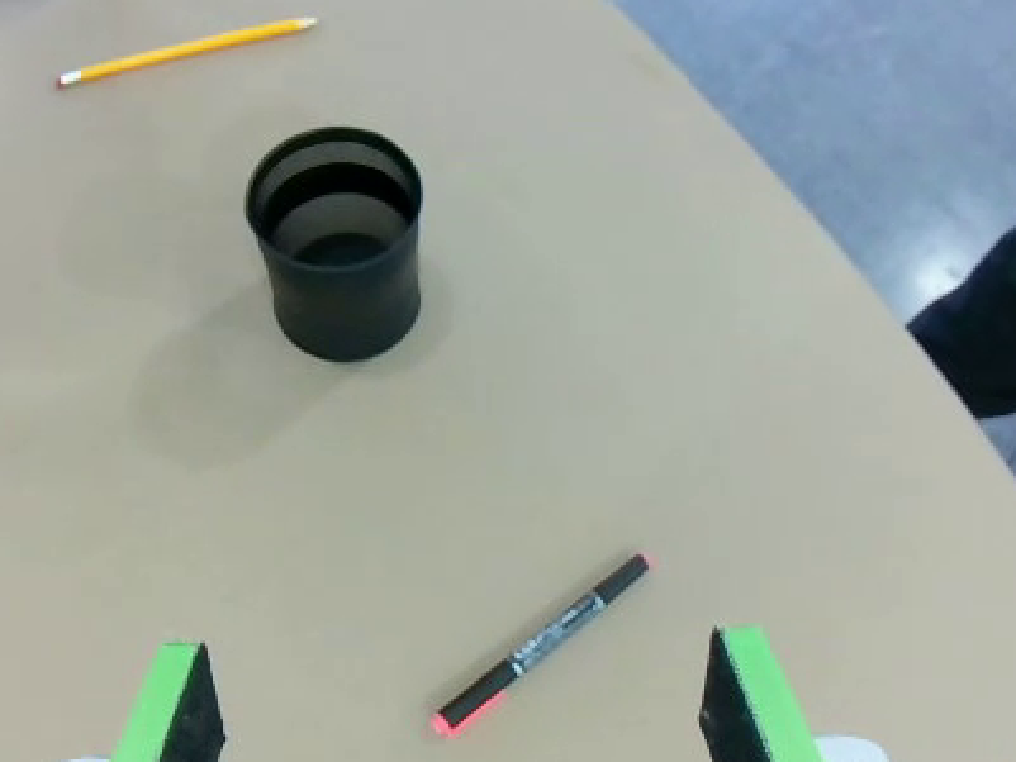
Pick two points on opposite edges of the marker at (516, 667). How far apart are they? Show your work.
Physical size ≈ 13.5 cm
Edges: (436, 733), (648, 559)
Apparent size = √((648 − 436)² + (733 − 559)²) = 274 px
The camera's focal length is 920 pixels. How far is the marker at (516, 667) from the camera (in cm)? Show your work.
Depth = focal length × physical size / apparent size = 920 × 13.5 / 274 = 45.3 cm
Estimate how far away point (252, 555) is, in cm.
45.0
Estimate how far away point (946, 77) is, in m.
1.901
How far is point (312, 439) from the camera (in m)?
0.476
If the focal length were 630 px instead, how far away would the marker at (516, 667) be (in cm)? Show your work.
Depth = focal length × physical size / apparent size = 630 × 13.5 / 274 = 31.0 cm
